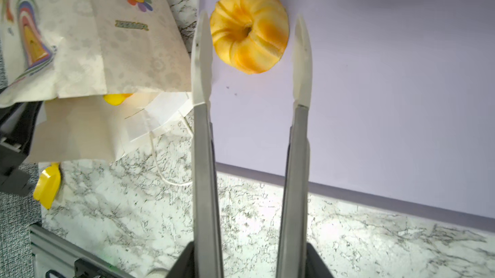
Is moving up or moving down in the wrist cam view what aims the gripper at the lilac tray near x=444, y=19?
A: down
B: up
B
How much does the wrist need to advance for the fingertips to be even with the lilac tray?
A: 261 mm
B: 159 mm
B
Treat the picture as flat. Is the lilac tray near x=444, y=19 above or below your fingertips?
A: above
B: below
A
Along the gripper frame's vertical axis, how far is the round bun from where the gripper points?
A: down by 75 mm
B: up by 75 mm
B
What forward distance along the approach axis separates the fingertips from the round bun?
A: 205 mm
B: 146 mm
A
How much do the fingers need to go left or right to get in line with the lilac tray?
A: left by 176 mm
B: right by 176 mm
B
